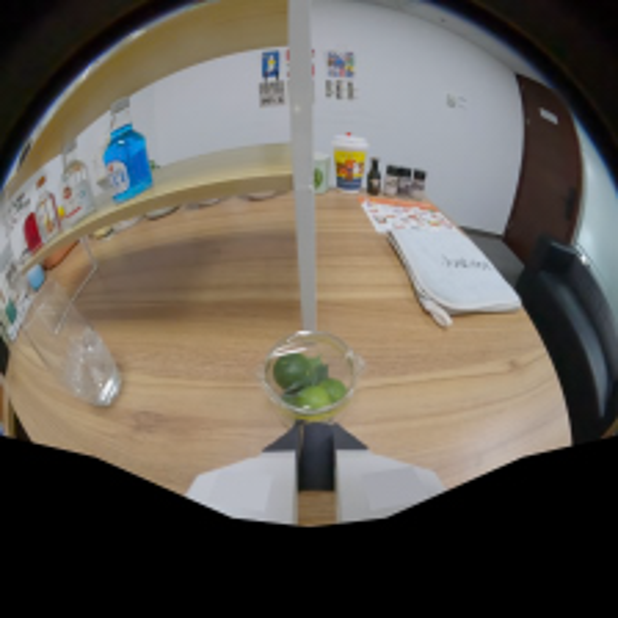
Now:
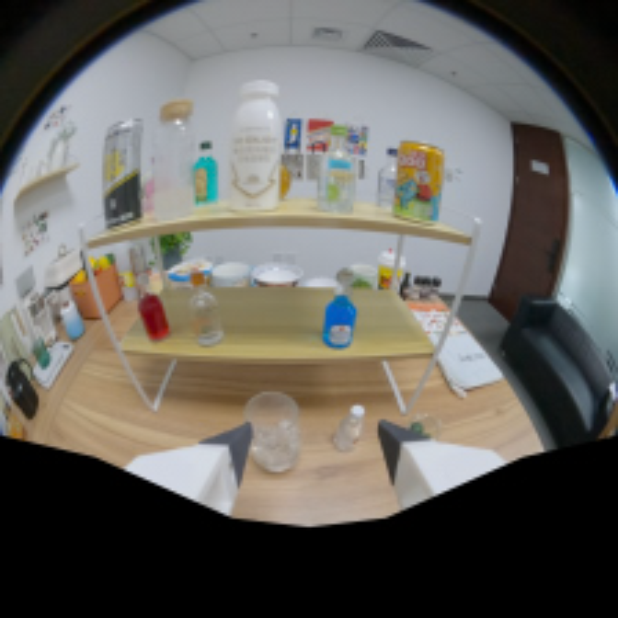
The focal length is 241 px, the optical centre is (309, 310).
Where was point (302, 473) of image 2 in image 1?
[120, 413]
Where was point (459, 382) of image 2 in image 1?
[439, 297]
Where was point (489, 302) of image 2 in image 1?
[503, 241]
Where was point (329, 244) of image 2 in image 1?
hidden
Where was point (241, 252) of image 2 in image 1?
hidden
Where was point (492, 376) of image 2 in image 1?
[504, 299]
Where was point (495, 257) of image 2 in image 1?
[508, 195]
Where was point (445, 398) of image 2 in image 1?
[408, 323]
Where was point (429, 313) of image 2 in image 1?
[408, 208]
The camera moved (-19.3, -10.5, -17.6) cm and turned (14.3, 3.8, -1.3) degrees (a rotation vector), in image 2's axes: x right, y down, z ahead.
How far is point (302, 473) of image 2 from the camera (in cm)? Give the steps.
Same point in image 1: (120, 413)
Lens distortion: too large to triangulate
Depth ≈ 30.0 cm
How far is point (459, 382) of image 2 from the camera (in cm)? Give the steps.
Same point in image 1: (439, 297)
Lens distortion: too large to triangulate
Depth ≈ 43.2 cm
